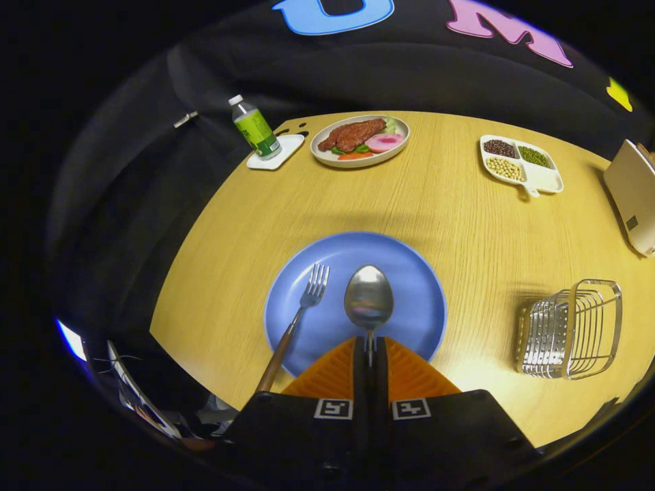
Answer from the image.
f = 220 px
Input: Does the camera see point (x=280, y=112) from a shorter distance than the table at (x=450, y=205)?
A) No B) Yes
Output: A
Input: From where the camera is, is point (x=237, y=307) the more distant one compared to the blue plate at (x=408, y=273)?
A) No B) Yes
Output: B
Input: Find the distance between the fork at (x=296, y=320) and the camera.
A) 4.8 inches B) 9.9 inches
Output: B
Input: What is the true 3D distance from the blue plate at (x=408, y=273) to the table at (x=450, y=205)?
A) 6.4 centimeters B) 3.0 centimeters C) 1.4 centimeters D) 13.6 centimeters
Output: D
